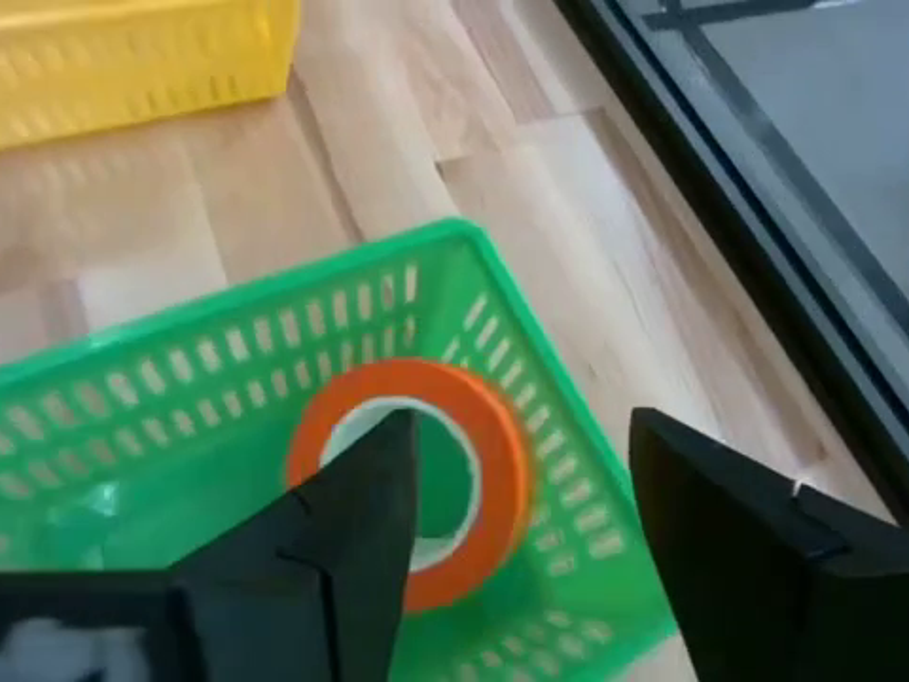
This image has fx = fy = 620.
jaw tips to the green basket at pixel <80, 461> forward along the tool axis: 4.4 centimeters
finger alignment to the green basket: 11.5 centimeters to the left; 3.1 centimeters down
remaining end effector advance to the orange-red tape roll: 4.2 centimeters
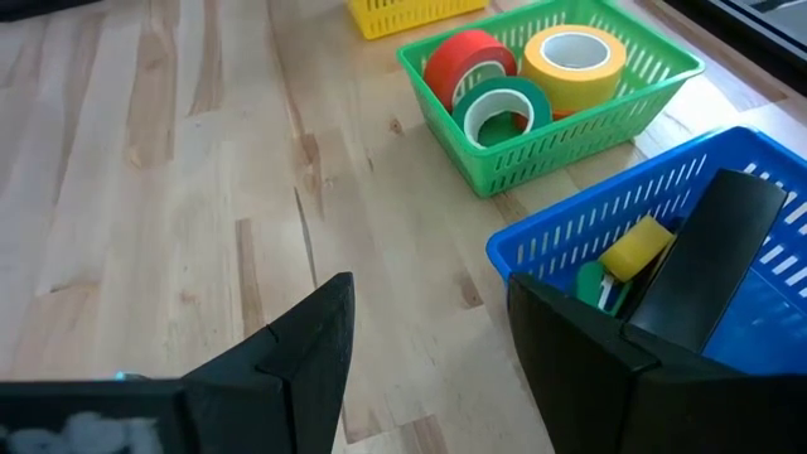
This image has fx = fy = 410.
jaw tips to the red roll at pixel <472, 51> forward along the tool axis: 18.0 centimeters
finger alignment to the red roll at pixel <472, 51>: 3.4 centimeters to the right; 6.7 centimeters up
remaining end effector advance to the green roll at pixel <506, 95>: 17.4 centimeters
